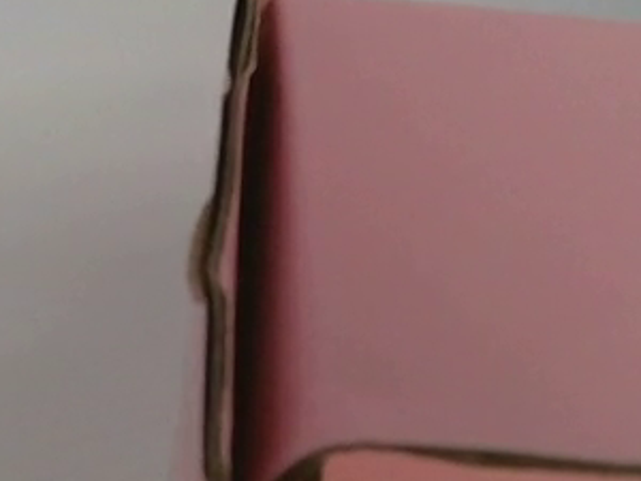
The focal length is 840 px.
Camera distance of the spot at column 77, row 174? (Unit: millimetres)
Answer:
267 millimetres
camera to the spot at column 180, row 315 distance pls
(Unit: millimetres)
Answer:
244 millimetres
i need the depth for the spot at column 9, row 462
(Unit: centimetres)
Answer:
20.4 centimetres
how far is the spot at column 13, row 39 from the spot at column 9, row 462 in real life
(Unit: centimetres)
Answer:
16.4 centimetres
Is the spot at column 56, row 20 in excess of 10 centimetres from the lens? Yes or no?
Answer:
Yes
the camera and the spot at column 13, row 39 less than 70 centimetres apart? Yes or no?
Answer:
Yes
